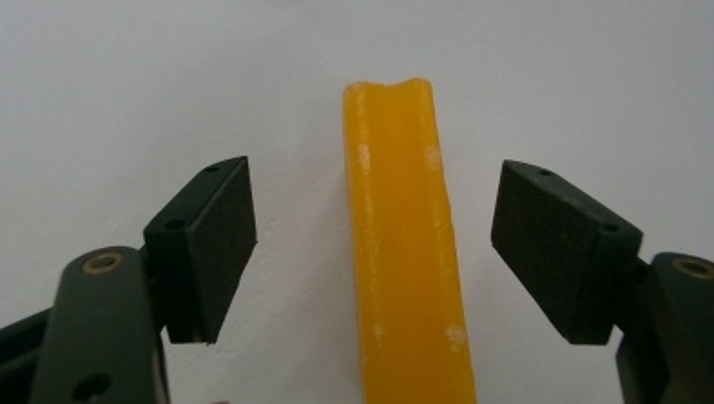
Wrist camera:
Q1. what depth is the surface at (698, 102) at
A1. 204 millimetres

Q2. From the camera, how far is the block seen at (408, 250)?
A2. 111 millimetres

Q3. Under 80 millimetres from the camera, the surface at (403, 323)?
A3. No

